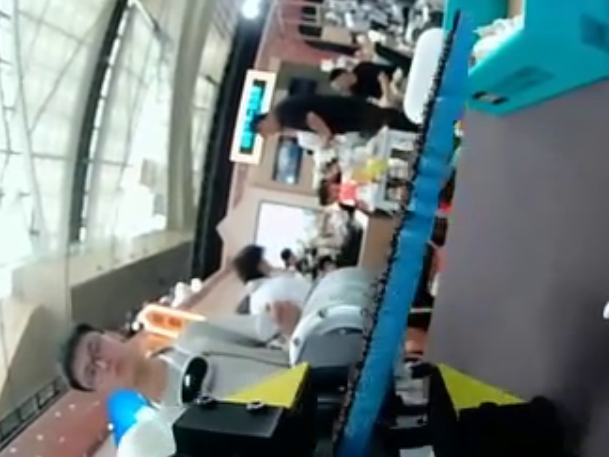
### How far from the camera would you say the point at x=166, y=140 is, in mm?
~6340 mm

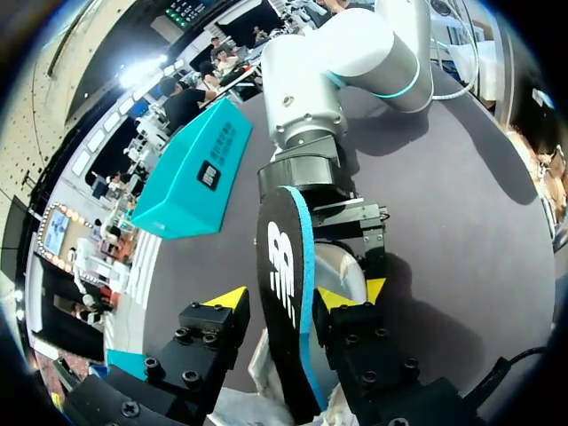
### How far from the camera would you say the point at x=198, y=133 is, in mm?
~576 mm

